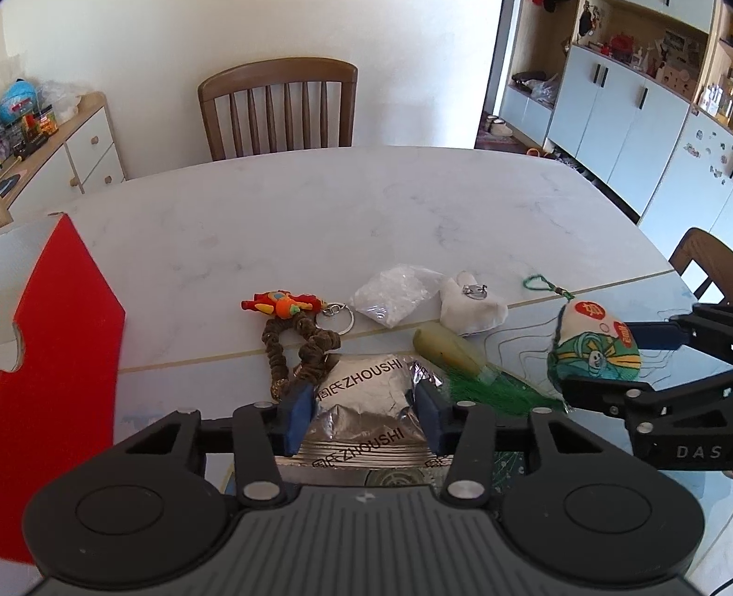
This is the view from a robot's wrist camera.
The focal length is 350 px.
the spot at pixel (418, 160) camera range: 43cm.
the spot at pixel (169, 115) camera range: 84cm.
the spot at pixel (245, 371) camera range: 22cm.
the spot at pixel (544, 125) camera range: 214cm.
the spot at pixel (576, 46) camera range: 154cm.
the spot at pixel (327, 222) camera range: 33cm.
